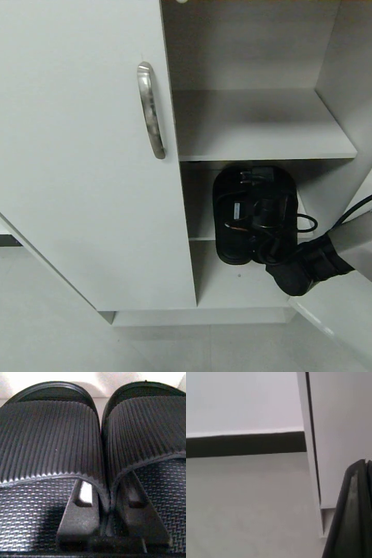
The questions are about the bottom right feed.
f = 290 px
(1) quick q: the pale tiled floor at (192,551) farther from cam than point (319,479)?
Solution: yes
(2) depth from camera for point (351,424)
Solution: approx. 0.325 meters
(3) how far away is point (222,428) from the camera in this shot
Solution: approx. 0.671 meters
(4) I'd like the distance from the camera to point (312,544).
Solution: approx. 0.557 meters
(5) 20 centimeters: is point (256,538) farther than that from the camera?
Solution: yes
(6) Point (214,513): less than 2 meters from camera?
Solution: yes
